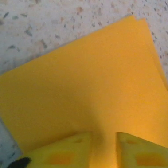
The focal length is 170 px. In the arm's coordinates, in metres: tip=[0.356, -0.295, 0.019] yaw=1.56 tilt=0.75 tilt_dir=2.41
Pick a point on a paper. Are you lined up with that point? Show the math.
Paper: pixel (89, 83)
Going straight down, the gripper lands at: (99, 138)
Offset right in the image ≈ -0.007 m
Offset up in the image ≈ 0.031 m
Image right, in the arm's axes = (cos(yaw), sin(yaw)) = (cos(1.56), sin(1.56)) = (0.011, 1.000)
Image up, in the arm's axes = (-sin(yaw), cos(yaw)) = (-1.000, 0.011)
Move = offset right × image right + offset up × image up = -0.007 × (0.011, 1.000) + 0.031 × (-1.000, 0.011) = (-0.031, -0.007) m
Target = tip + move = (0.356, -0.295) + (-0.031, -0.007) = (0.325, -0.302) m
Distance to move = √((-0.031)² + (-0.007)²) = 0.032 m
Lined up (within 0.02 m)? 0.032 ≥ 0.02, so no
